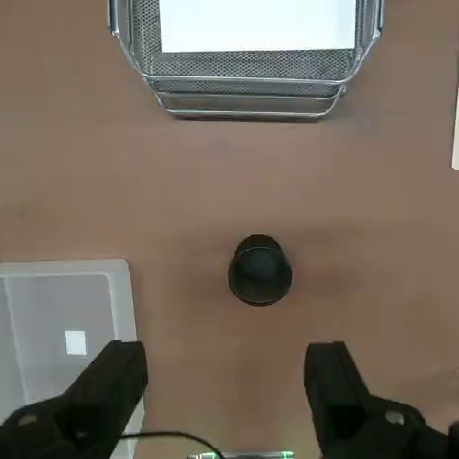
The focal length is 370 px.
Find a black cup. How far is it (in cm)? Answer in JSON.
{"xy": [260, 274], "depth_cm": 61.0}
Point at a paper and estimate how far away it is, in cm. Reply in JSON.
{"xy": [194, 24], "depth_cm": 40.1}
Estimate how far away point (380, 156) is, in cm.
58.3
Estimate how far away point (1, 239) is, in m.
0.617
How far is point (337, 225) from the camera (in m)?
0.606
